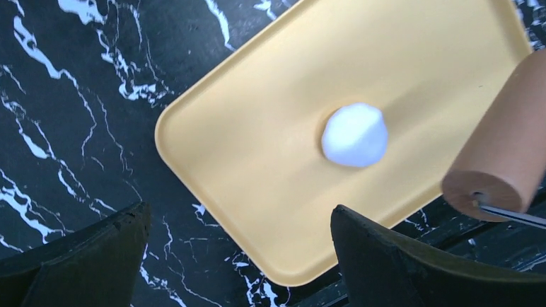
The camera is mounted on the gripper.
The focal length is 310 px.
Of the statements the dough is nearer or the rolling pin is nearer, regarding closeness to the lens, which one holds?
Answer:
The rolling pin is nearer.
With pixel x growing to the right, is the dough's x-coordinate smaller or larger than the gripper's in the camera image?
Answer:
Larger.
